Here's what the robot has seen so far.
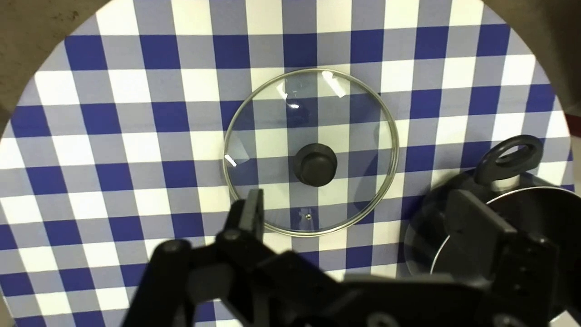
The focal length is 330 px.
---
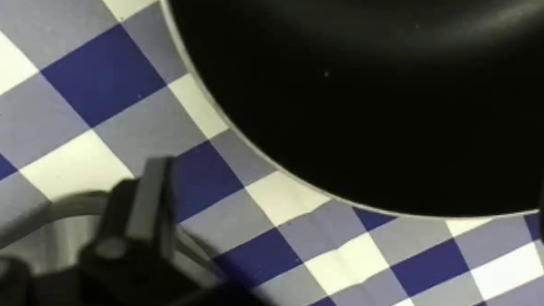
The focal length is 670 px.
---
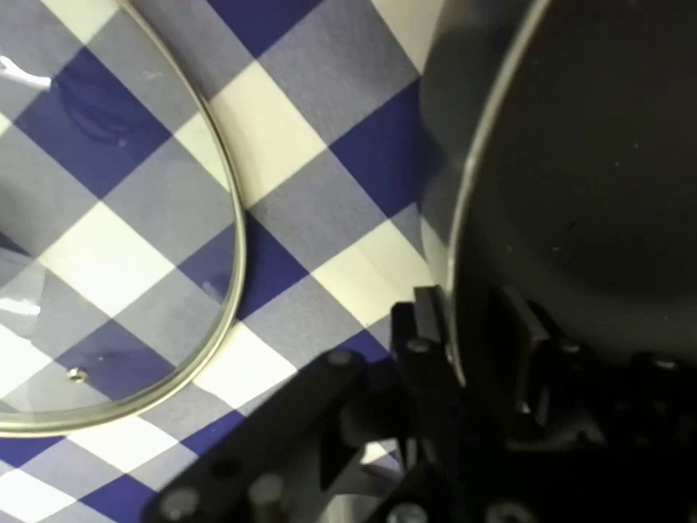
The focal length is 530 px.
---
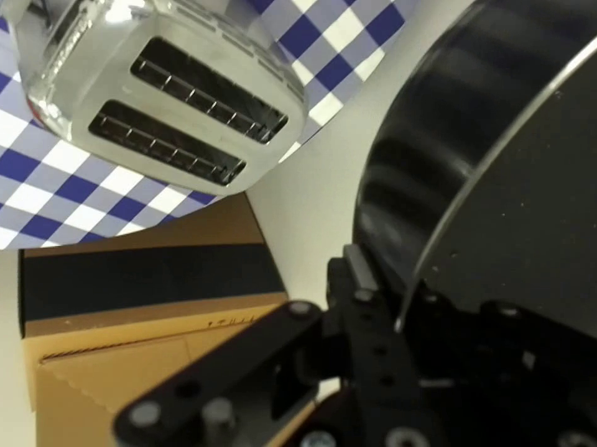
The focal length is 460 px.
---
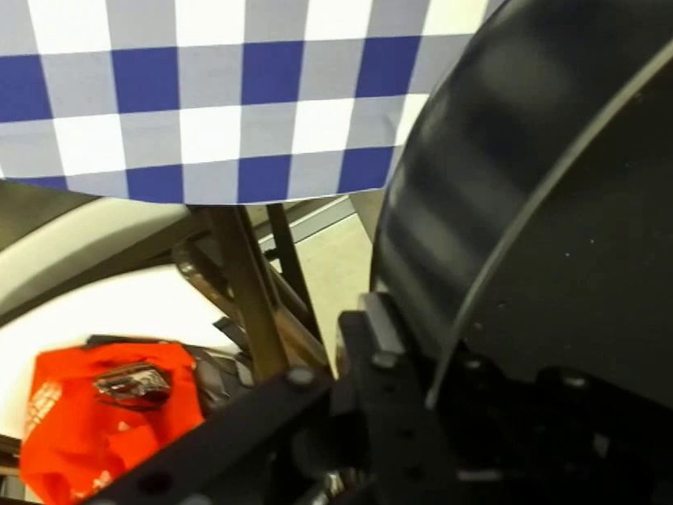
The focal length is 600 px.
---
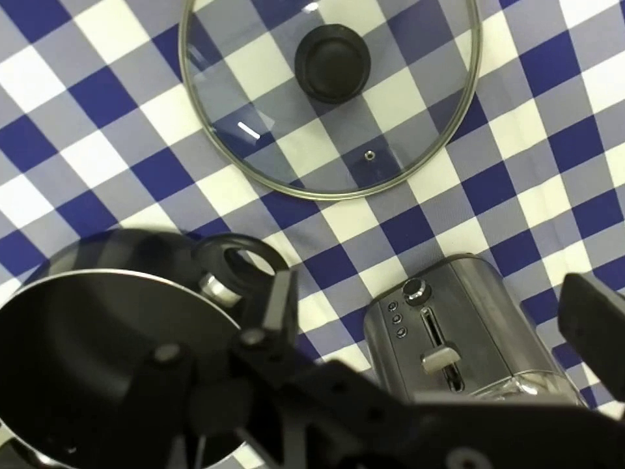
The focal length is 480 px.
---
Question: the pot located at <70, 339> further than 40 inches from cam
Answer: No

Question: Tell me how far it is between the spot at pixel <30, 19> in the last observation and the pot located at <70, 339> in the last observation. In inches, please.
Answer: Roughly 12.0 inches.

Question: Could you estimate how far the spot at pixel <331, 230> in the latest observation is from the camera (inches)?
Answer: Around 19.3 inches.

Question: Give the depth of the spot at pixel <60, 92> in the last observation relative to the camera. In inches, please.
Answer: About 17.0 inches.

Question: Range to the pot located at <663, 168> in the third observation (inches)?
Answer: It's 7.5 inches away.

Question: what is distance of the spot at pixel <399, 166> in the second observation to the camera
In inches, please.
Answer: The camera is 11.1 inches from the spot at pixel <399, 166> in the second observation.

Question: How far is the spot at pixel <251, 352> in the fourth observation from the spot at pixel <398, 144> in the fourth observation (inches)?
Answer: It comes to 2.9 inches.

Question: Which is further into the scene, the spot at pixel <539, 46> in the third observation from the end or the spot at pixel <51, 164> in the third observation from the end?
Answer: The spot at pixel <51, 164> in the third observation from the end, I'd say.

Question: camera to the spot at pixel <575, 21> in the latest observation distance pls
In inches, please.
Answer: 15.7 inches.

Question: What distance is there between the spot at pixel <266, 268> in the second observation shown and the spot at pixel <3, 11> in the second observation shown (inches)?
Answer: Around 9.0 inches.

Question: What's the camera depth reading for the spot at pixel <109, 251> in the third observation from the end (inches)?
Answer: Roughly 37.8 inches.

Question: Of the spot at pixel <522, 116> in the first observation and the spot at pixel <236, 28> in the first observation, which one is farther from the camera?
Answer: The spot at pixel <522, 116> in the first observation is deeper.

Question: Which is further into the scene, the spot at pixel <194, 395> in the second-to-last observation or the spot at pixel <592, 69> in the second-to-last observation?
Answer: The spot at pixel <194, 395> in the second-to-last observation, it's more distant.

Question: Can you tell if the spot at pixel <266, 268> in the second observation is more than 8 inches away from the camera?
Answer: Yes

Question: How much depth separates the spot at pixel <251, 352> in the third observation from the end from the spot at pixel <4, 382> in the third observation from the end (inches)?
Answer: About 36.0 inches.

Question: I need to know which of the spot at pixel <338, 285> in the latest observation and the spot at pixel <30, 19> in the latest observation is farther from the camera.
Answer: Farther: the spot at pixel <338, 285> in the latest observation

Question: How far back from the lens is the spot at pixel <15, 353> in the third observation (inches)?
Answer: Somewhere near 10.9 inches.

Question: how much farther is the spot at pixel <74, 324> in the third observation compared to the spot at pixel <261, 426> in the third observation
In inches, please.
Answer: Around 6.6 inches deeper.

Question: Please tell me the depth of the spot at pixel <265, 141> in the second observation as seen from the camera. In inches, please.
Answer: 9.2 inches or so.

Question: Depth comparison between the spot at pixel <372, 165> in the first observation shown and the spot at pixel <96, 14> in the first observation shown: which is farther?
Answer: The spot at pixel <372, 165> in the first observation shown sits farther back.

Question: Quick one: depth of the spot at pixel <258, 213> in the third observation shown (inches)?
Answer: About 9.4 inches from the camera.

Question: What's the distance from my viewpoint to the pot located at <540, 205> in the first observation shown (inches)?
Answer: It's roughly 18.9 inches from the lens.

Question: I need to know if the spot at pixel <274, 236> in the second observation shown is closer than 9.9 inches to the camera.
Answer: No

